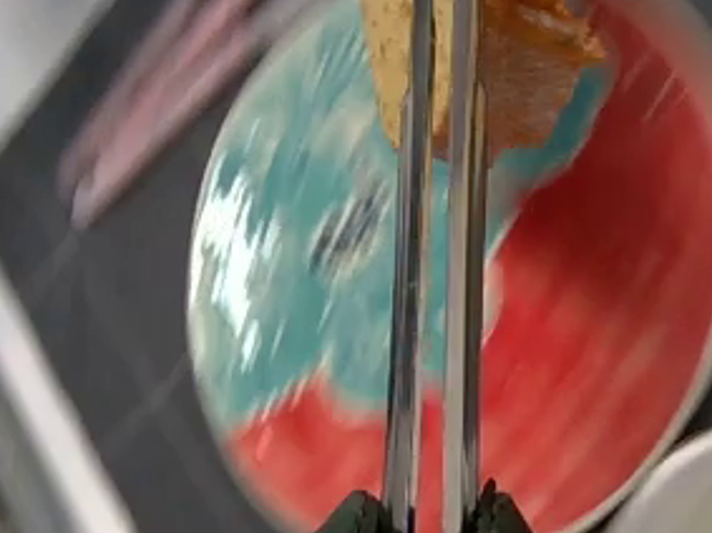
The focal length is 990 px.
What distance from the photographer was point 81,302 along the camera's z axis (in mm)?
476

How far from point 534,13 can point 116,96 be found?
31.4 cm

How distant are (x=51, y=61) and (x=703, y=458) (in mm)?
379

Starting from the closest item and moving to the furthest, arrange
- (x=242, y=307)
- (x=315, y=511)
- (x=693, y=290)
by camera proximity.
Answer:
(x=693, y=290) → (x=315, y=511) → (x=242, y=307)

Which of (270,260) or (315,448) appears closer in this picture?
(315,448)

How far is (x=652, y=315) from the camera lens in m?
0.297

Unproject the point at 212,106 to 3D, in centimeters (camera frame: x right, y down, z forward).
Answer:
(-6.0, -6.7, 44.5)

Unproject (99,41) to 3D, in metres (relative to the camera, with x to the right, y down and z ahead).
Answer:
(-0.117, -0.103, 0.493)

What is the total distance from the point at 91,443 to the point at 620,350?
0.259m

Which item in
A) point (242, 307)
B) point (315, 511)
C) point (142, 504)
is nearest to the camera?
point (315, 511)

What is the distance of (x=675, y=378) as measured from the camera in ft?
0.934

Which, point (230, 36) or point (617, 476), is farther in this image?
point (230, 36)

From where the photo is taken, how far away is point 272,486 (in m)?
0.362

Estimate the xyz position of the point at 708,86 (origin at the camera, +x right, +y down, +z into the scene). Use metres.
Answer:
(0.105, -0.053, 0.292)

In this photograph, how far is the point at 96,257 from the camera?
18.69 inches

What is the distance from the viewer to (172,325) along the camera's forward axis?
438 millimetres

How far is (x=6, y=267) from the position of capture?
513mm

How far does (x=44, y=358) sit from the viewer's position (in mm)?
486

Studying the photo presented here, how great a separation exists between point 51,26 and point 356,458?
0.951 feet

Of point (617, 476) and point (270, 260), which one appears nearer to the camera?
point (617, 476)

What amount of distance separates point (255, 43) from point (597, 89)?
0.164 metres

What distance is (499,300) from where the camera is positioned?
33.8 cm

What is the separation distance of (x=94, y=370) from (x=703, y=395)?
0.942ft
